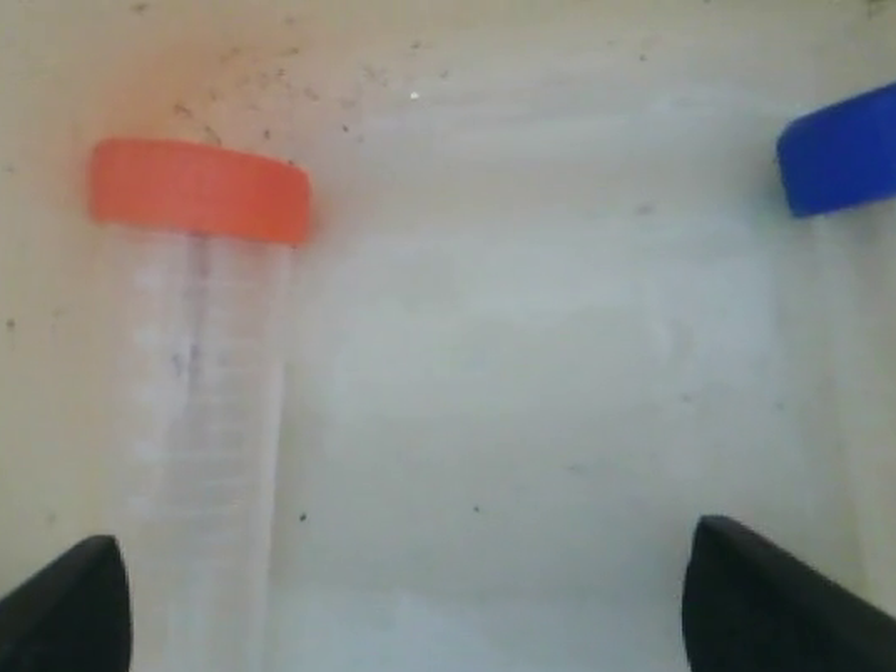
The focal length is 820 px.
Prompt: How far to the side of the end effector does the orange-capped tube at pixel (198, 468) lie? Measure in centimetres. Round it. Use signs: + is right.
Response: -4

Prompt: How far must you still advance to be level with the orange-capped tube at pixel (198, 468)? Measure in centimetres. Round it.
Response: 3

